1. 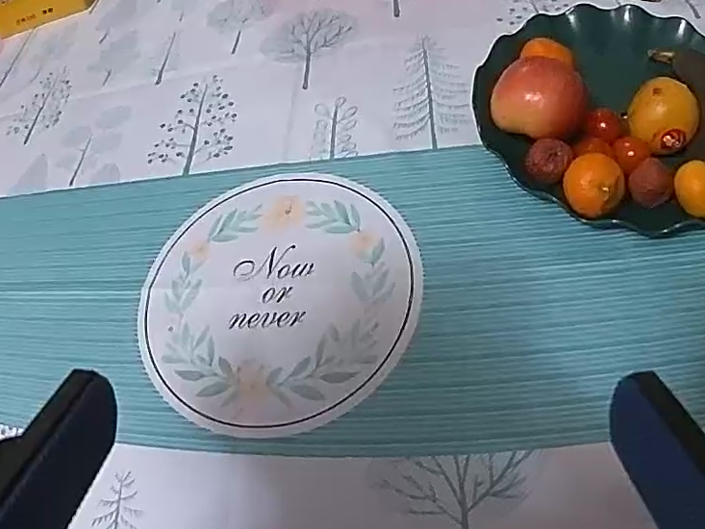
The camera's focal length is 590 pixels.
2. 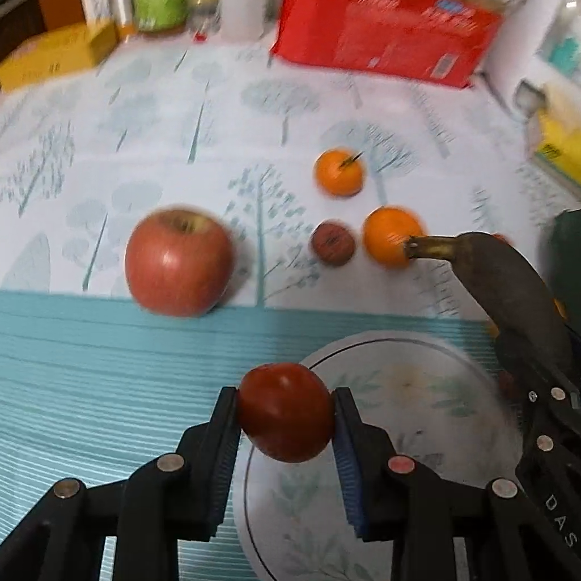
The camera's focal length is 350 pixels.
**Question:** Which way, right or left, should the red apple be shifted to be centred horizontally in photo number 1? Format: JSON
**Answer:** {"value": "left"}

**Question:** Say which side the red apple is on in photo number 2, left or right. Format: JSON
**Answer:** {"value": "left"}

